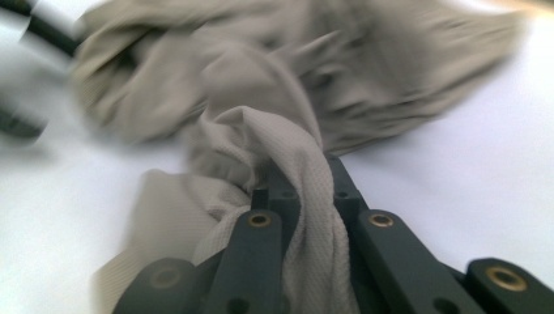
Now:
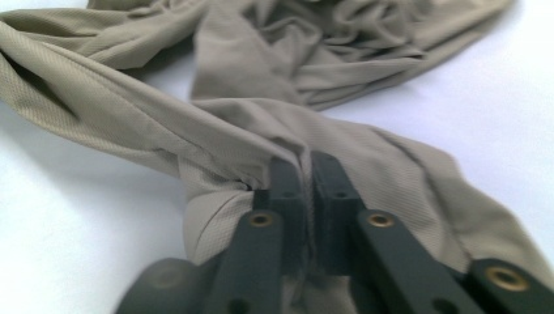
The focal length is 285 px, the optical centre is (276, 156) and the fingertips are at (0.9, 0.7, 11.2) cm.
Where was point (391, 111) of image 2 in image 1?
[399, 159]
